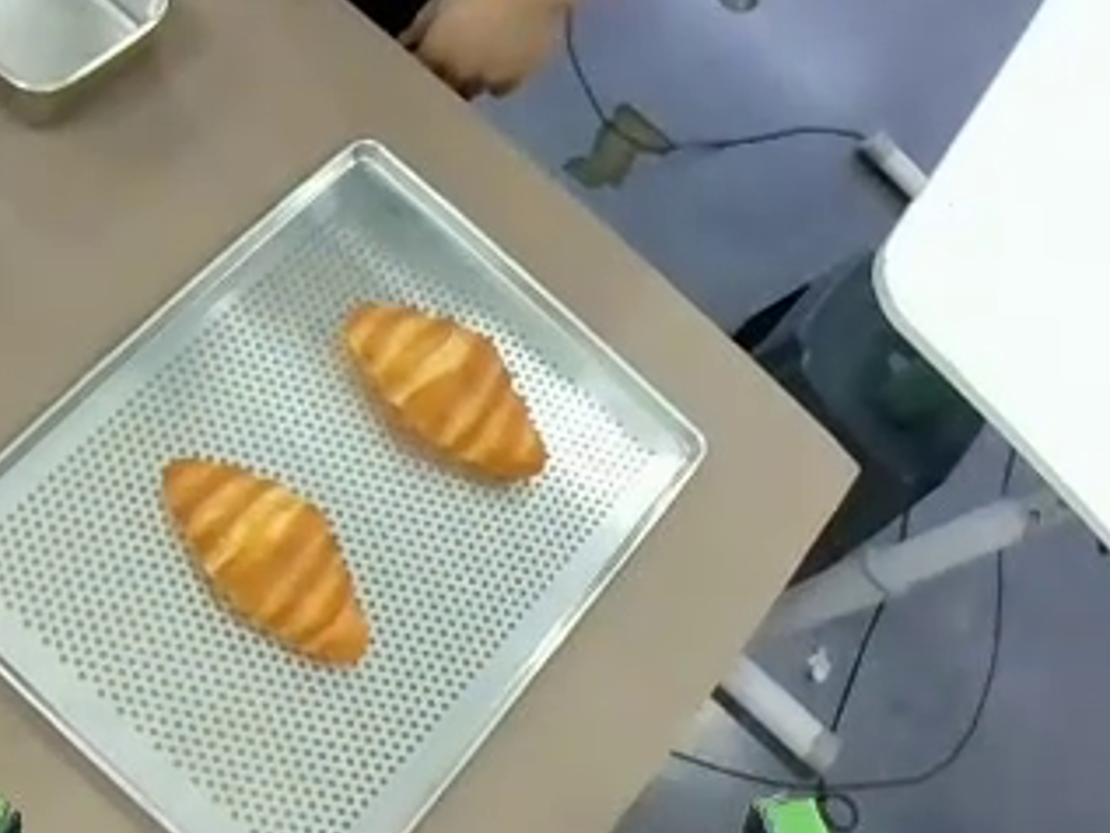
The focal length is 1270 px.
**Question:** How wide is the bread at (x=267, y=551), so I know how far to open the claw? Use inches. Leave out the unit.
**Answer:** 2.7

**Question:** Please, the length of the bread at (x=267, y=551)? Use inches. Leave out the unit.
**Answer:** 5.7

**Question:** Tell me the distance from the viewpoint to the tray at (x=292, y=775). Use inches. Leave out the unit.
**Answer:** 26.8

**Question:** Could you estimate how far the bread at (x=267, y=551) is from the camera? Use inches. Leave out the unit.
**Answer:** 26.5

